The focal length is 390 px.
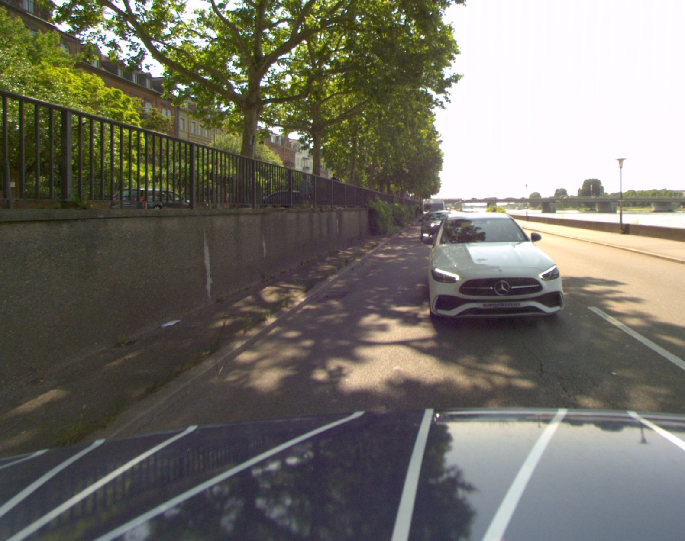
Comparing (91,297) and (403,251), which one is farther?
(403,251)

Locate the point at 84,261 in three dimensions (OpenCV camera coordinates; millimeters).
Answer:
(-2435, -144, 4578)

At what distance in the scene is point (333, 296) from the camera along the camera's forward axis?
8.26 meters

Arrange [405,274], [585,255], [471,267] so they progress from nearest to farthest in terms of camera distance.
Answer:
[471,267]
[405,274]
[585,255]

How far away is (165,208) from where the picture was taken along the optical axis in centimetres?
588

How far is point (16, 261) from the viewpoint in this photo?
3.97 meters

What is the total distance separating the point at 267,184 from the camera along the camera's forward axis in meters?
8.85

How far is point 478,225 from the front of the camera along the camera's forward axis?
6.76 meters

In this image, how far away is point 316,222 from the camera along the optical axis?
11762mm

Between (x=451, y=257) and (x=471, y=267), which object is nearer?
(x=471, y=267)

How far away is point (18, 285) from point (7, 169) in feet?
3.23

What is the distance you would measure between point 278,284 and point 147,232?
3.75 meters

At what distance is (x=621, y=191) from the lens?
56.9 feet

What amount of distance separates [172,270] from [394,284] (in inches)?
179

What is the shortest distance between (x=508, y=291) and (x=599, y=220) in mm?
25451

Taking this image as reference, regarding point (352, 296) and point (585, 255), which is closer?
point (352, 296)

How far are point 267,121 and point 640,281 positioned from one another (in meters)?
22.3

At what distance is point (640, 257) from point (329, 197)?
10.6m

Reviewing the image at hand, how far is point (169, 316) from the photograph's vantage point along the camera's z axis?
5832 mm

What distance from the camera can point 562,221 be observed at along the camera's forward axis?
2735cm

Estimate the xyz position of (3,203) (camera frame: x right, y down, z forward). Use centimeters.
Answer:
(-275, -62, 399)

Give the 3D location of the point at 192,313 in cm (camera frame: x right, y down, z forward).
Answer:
(-198, 54, 630)

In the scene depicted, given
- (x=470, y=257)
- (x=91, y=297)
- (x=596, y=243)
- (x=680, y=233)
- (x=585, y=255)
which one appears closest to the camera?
(x=91, y=297)
